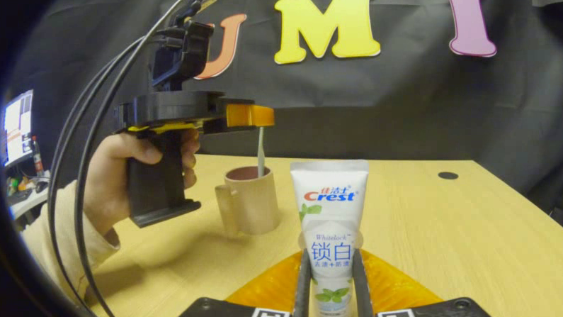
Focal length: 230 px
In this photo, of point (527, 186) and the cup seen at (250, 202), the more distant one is point (527, 186).
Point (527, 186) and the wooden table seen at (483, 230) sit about 0.491 meters from each other.
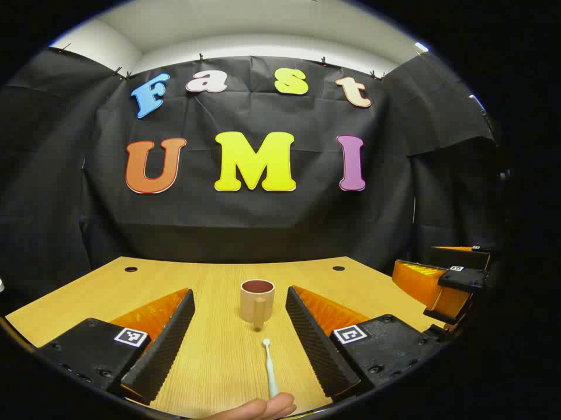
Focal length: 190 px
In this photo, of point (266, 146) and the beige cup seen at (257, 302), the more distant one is point (266, 146).
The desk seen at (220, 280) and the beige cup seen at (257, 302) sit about 0.284 meters from each other.
